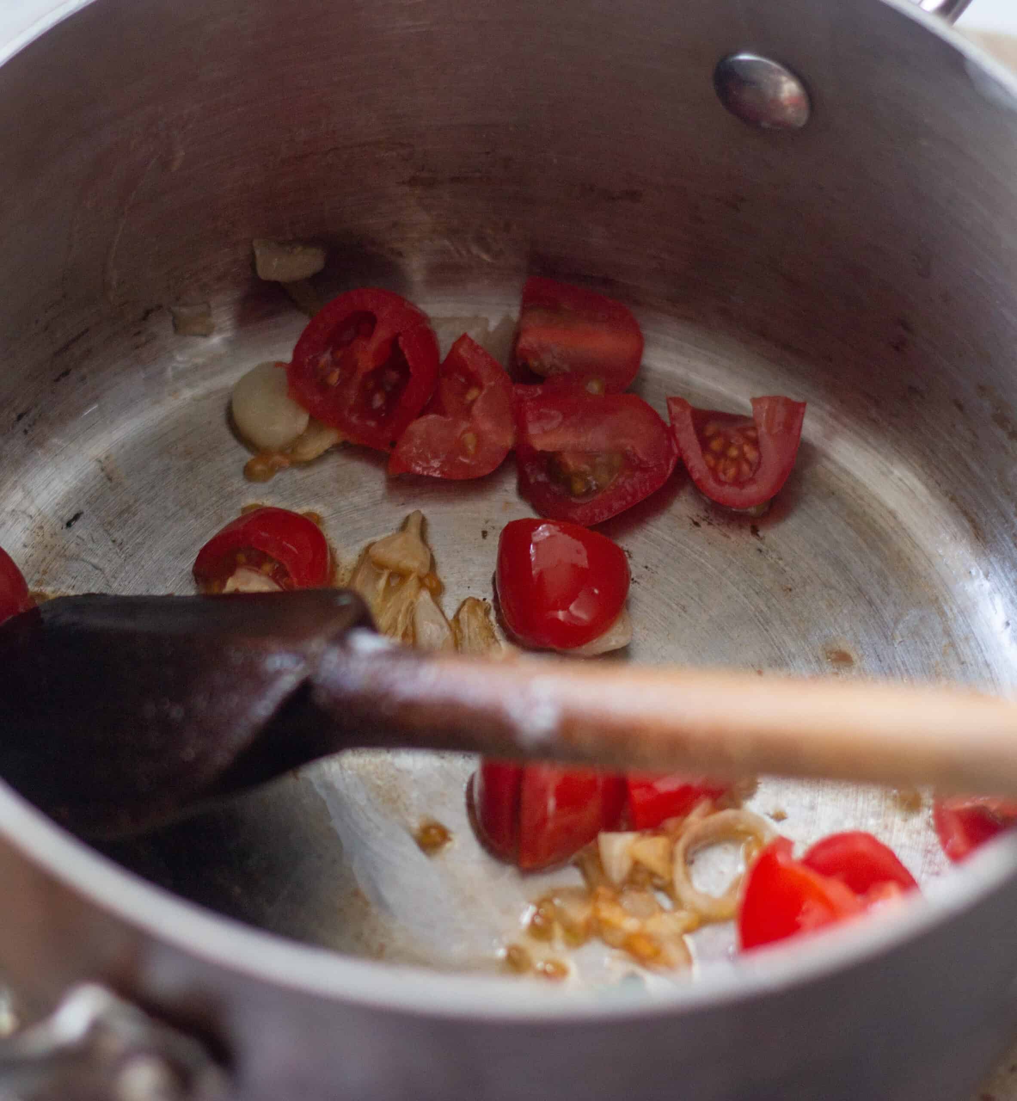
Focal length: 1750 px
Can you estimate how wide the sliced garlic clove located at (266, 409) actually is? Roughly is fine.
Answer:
15 mm
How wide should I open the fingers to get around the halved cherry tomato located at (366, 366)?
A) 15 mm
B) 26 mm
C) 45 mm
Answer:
B
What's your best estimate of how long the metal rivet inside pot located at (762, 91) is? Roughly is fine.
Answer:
17 mm
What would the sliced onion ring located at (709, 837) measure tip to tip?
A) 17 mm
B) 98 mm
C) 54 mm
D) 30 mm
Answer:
A
